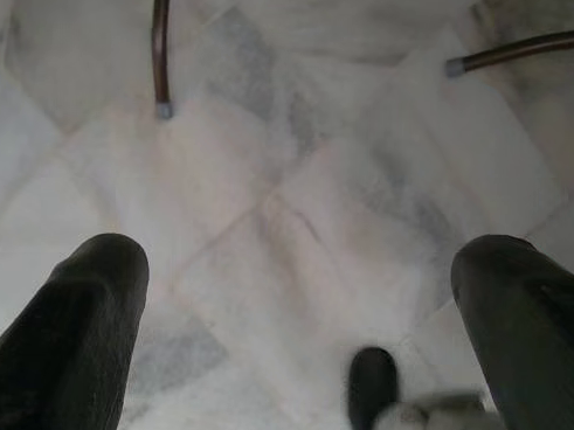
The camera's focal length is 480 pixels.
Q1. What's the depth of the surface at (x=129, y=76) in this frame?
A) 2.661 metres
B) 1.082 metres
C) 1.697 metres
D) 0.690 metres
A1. D

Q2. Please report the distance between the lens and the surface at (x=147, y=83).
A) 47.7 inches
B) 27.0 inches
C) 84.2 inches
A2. B

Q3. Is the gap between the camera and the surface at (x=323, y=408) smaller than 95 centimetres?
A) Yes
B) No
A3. A

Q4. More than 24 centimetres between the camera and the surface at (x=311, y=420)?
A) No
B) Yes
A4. B

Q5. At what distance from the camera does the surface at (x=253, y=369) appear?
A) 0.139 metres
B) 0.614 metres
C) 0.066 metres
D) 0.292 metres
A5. B

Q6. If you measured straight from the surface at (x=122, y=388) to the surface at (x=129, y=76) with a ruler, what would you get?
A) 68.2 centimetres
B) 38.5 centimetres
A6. A

